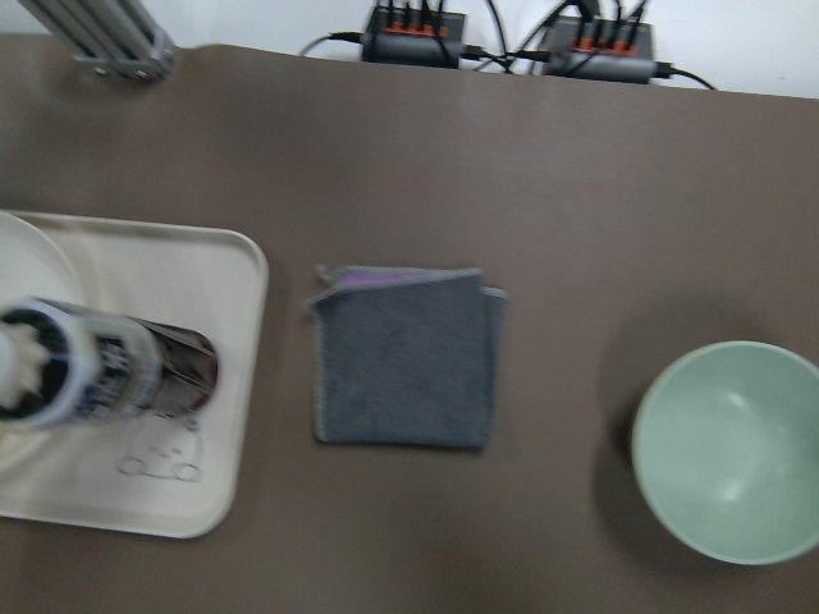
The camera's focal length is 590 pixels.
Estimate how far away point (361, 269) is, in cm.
43.1
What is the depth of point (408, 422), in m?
0.413
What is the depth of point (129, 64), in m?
0.446
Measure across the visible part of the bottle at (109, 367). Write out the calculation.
Actual size ≈ 5.2 cm
Edge pixels: (109, 314), (109, 417)
Apparent size = 417 − 314 = 103 px
